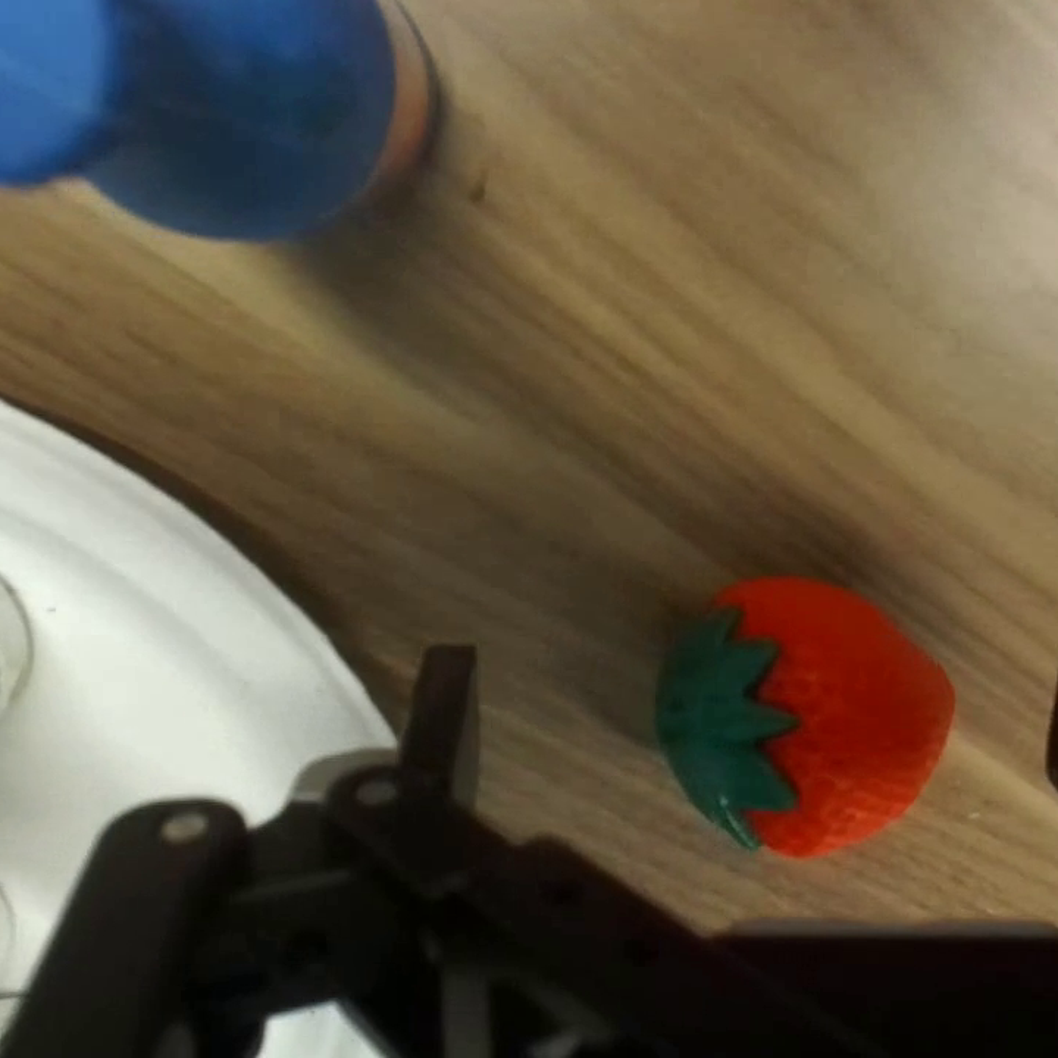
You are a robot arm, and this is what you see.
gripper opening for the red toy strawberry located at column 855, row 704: 4 cm
